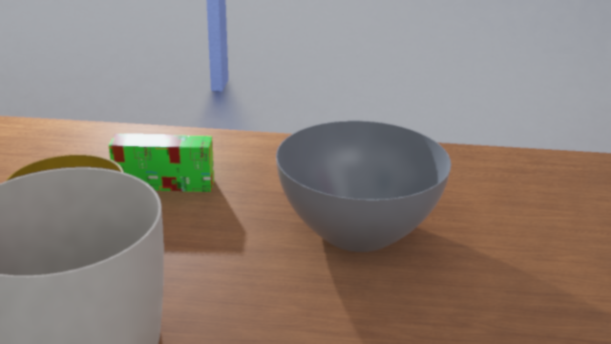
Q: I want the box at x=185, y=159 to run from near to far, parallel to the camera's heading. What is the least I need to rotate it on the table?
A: 90°
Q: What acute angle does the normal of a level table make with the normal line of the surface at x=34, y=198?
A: 88°
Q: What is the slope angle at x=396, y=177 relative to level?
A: 57°
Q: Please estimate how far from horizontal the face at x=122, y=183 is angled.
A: 89°
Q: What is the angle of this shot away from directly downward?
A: 62°
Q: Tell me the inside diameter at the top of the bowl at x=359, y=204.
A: 21 cm
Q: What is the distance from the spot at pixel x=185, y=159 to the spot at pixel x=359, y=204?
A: 30 cm
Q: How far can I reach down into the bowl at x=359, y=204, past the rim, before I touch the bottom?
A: 11 cm
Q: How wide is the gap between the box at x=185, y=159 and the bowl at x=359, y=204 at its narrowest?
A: 12 cm
